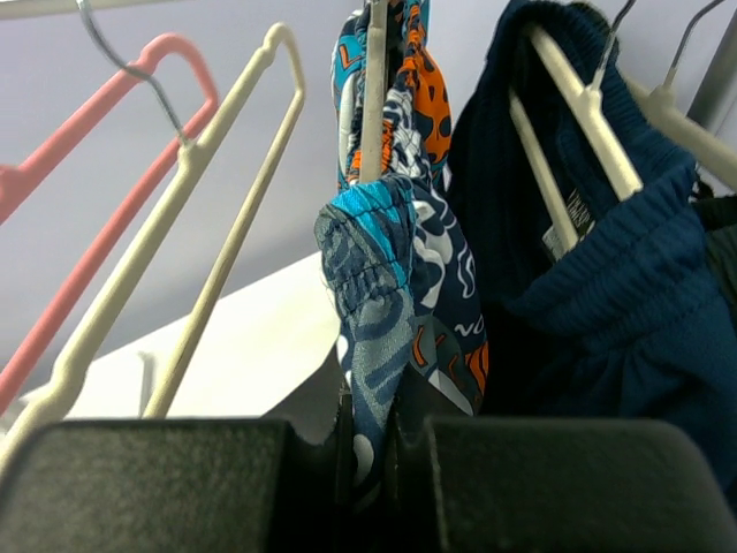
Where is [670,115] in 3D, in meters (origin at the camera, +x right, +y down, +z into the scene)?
(0.140, -0.078, 0.209)

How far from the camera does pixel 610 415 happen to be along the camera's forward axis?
17.6 centimetres

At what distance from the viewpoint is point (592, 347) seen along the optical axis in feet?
0.60

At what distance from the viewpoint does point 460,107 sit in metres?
0.55

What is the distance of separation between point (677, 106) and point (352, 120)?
0.679 ft

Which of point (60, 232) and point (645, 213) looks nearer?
point (645, 213)

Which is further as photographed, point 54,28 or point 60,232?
point 60,232

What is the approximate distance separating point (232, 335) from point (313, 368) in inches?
5.49

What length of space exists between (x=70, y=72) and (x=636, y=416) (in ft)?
1.83

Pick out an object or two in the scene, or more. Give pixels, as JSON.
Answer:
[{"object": "cream hanger", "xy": [582, 104]}]

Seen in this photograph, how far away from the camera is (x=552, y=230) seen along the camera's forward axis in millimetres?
273

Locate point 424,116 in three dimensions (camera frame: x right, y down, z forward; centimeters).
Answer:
(2.0, -6.5, 17.7)

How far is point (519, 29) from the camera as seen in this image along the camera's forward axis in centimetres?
28.0

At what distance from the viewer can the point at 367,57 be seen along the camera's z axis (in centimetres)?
15.4

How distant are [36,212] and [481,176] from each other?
505 millimetres

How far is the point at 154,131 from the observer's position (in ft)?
1.74

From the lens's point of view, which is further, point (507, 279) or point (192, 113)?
point (192, 113)

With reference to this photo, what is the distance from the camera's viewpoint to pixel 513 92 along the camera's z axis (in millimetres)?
320
